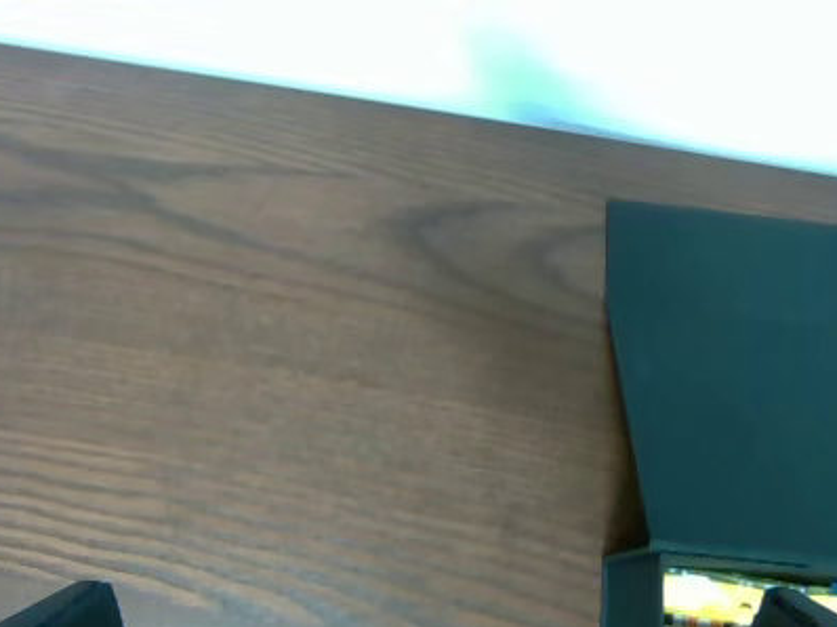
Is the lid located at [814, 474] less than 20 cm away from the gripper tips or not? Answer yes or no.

no

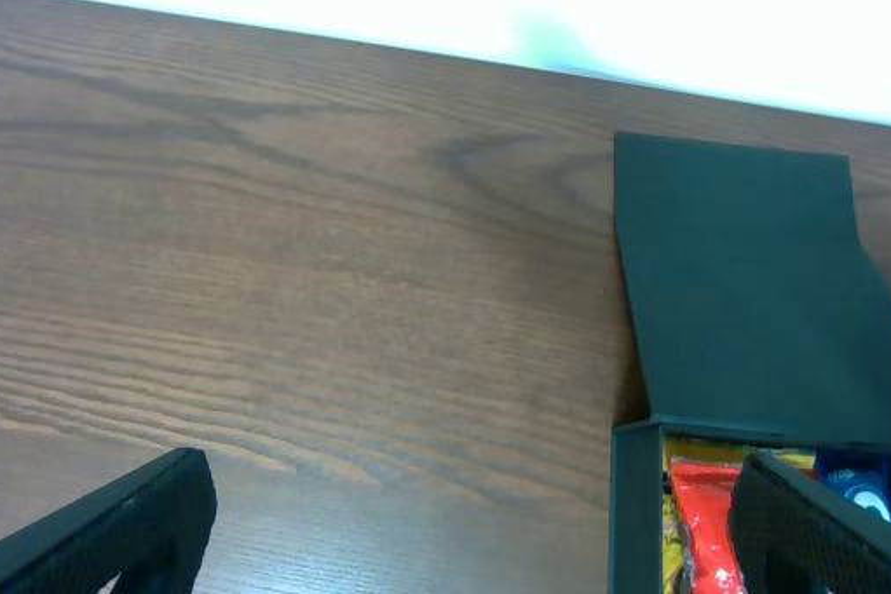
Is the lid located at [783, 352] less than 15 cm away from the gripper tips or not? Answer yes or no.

no

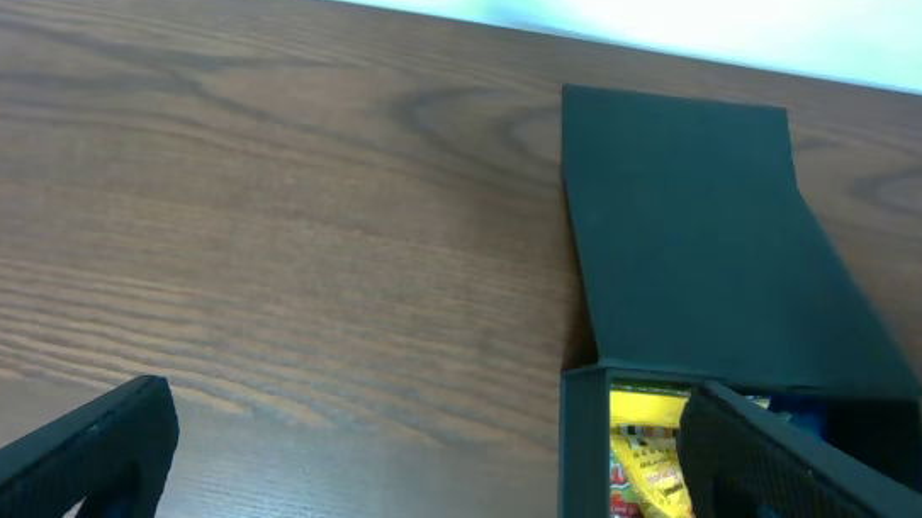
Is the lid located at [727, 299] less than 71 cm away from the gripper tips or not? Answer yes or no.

yes

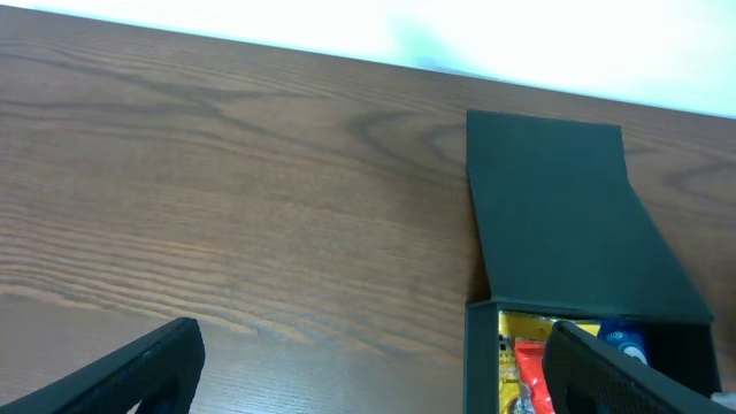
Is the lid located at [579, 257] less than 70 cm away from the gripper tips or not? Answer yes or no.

yes

